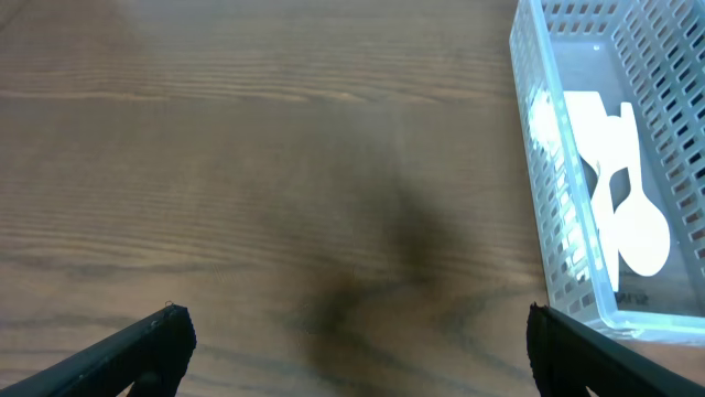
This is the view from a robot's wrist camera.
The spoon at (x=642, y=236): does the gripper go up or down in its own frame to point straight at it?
down
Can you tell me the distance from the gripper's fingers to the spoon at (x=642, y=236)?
28.3 cm
